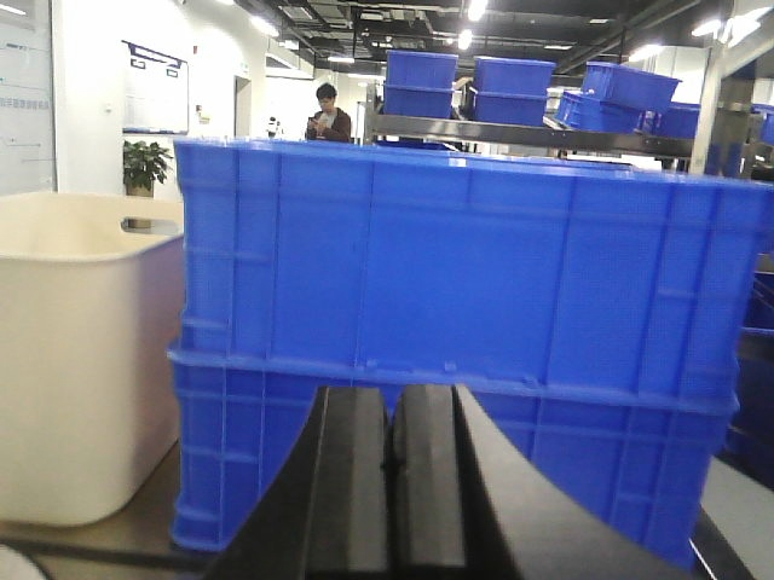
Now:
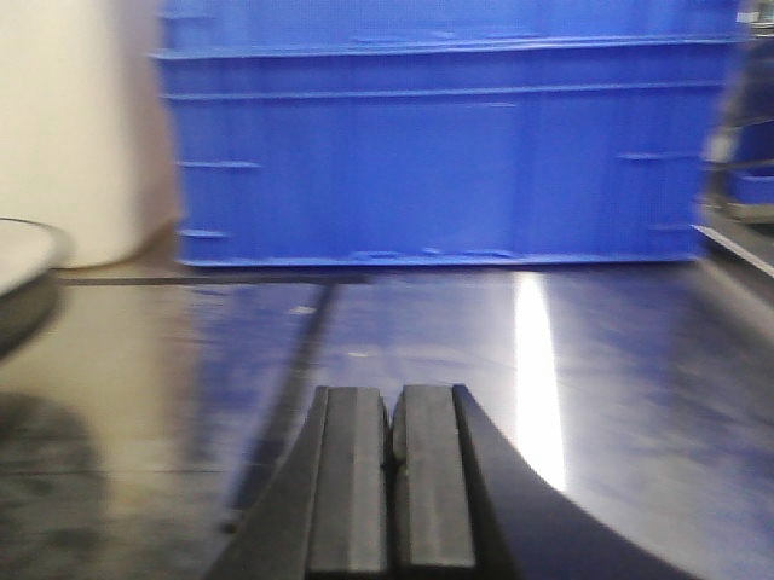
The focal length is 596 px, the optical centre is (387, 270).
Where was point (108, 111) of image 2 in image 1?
[120, 388]
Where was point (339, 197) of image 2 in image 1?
hidden
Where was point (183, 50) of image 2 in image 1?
[198, 355]
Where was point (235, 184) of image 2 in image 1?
[232, 474]
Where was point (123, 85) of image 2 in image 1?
[140, 358]
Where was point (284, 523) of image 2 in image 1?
on the gripper
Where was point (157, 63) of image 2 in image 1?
[173, 364]
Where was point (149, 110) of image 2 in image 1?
[161, 367]
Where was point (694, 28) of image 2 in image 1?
[692, 394]
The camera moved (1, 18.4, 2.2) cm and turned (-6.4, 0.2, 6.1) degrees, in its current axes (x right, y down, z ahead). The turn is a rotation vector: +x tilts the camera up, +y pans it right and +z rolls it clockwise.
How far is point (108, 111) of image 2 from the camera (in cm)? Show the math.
In image 1: (120, 388)
Lens distortion: small
With the camera's turn undone = (120, 388) rotated by (6.4, -0.2, -6.1) degrees = (133, 347)
Shift in y = 347 - 111 = 236 px
Pixels from centre = 347 - 270 = 77 px
Depth = (focal length · move down - pixels from centre · move ahead) / shift = (596 · 18.4 - 77 · 2.2) / 236 = (10966.4 - 169.4) / 236 = 10797 / 236 = 45.8 cm
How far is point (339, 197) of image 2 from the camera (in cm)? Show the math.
In image 1: hidden, so can't triangulate
Estimated depth ≈ 46.1 cm
